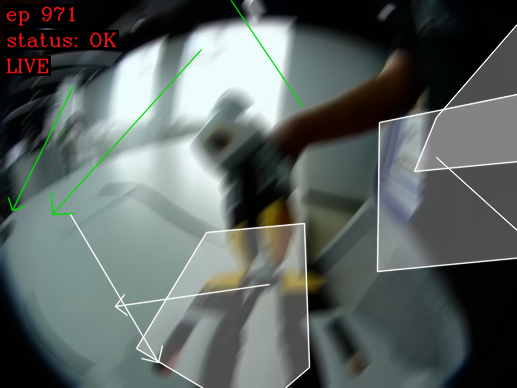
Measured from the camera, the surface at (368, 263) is 24 cm away.
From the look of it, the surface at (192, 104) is 244 cm from the camera.
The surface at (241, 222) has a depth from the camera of 17 cm.
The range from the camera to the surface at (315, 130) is 25 cm.
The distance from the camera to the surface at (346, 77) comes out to 161 cm.
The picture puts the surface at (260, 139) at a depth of 18 cm.
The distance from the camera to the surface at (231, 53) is 196 cm.
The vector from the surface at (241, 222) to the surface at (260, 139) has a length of 9 cm.
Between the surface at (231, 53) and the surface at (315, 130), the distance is 278 cm.
